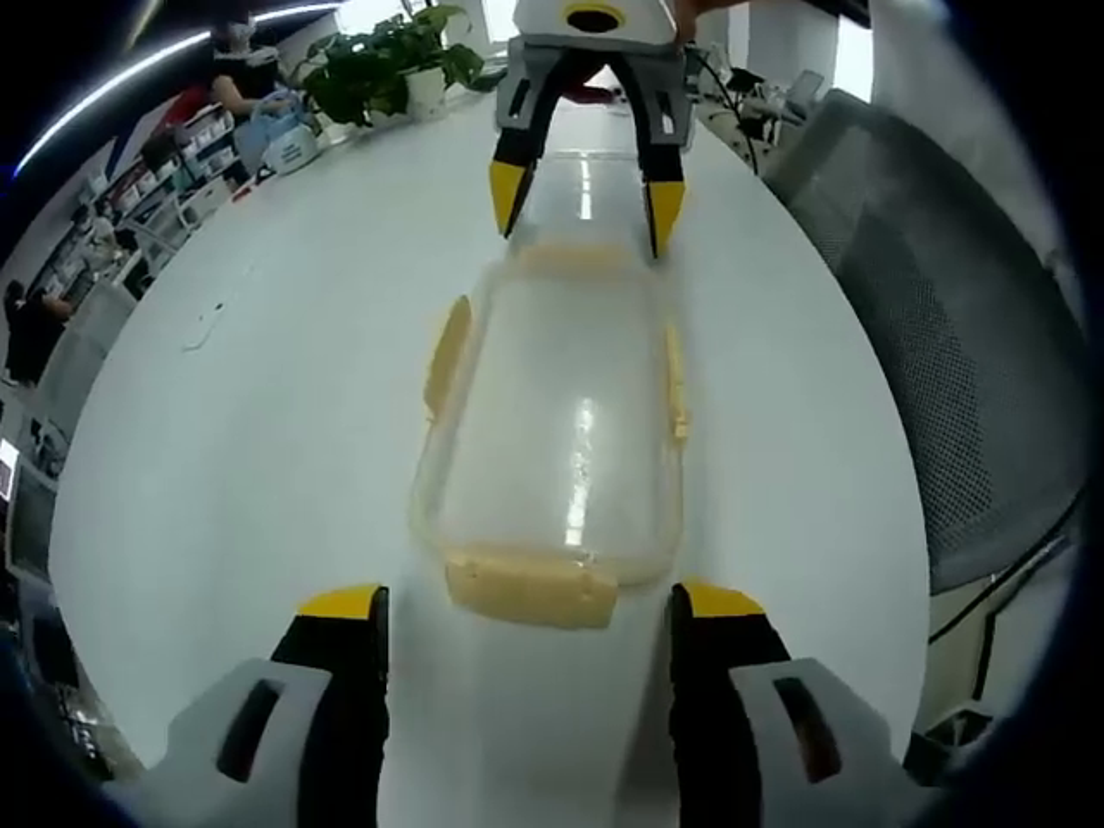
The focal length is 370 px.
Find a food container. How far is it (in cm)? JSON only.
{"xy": [545, 499], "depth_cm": 14.8}
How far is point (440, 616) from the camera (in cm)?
12.7
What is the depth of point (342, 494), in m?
0.156
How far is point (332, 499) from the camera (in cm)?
15.5
